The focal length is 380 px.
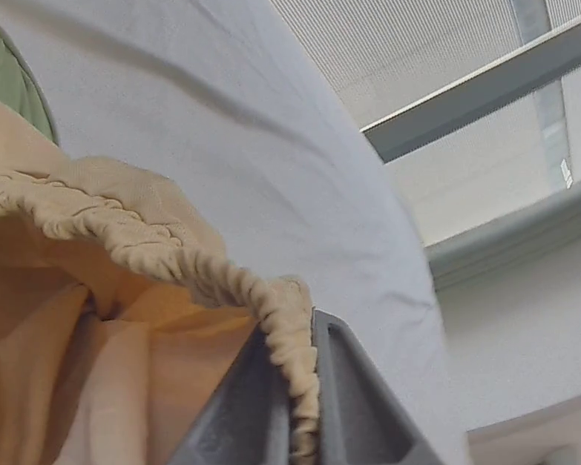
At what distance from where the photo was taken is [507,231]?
1.762 meters

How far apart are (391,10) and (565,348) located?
71.98 inches

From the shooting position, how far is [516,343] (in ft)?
6.185

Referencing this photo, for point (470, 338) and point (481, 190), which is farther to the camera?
point (470, 338)

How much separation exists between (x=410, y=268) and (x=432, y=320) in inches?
8.25

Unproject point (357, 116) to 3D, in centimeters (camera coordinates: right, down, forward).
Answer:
(26.8, -45.5, 146.8)

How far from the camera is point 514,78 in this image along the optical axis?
1.240m

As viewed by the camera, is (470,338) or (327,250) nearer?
(327,250)

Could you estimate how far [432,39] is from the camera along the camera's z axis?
119.8cm

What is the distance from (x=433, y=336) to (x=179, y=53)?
110.9 cm

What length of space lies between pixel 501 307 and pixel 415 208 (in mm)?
807

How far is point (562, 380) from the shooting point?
1689 millimetres

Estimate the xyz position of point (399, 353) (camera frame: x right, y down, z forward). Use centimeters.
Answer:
(23.2, 26.9, 83.8)

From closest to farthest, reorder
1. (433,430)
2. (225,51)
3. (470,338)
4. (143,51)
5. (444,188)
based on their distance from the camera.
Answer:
1. (143,51)
2. (225,51)
3. (433,430)
4. (444,188)
5. (470,338)

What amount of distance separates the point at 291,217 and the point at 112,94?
0.331 meters

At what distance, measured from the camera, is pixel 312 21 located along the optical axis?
1137 mm

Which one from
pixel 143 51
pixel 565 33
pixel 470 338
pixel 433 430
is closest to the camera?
pixel 143 51

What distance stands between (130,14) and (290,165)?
362 mm

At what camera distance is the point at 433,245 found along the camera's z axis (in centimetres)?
193.4

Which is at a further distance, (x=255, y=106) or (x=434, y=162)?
(x=434, y=162)

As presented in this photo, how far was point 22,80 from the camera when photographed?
0.701 ft

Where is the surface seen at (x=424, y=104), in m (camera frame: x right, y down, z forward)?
(0.542, -0.491, 1.432)

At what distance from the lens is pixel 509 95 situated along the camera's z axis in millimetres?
1259
